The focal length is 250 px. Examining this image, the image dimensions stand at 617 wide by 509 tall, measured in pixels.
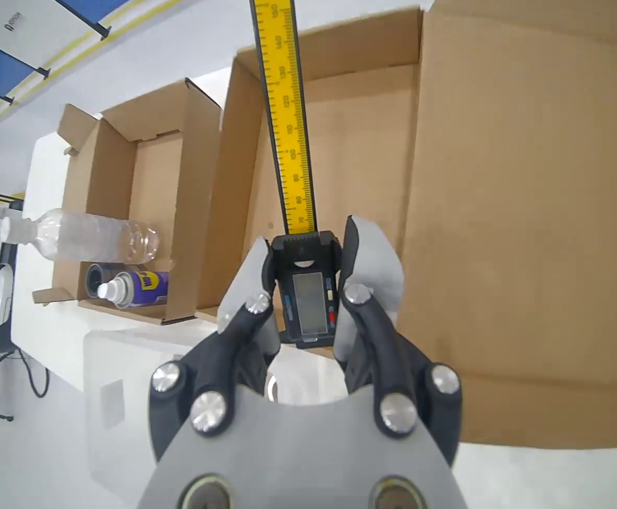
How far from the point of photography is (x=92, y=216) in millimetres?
323

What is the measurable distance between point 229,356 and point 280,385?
10.29 inches

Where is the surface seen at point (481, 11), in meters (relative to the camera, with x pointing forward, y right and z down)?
(0.189, 0.150, -0.210)

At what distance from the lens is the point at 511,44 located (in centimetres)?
18.8

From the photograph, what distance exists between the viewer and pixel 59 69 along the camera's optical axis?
2590 millimetres

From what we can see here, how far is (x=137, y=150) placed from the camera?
445 mm

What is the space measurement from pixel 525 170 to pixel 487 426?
0.614ft

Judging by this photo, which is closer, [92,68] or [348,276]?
[348,276]

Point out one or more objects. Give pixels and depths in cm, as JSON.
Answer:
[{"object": "caliper", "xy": [288, 150], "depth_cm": 10.6}]

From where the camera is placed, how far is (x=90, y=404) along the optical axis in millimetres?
306

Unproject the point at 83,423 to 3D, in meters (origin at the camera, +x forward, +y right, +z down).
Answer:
(1.706, -1.628, 1.232)

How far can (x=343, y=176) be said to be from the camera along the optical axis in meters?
0.29

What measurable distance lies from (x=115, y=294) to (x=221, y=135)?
0.22m

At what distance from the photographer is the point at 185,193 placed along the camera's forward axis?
0.32 metres

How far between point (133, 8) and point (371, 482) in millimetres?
3460

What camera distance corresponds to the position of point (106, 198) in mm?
413

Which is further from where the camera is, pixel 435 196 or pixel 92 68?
pixel 92 68

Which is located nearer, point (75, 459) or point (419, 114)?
point (419, 114)
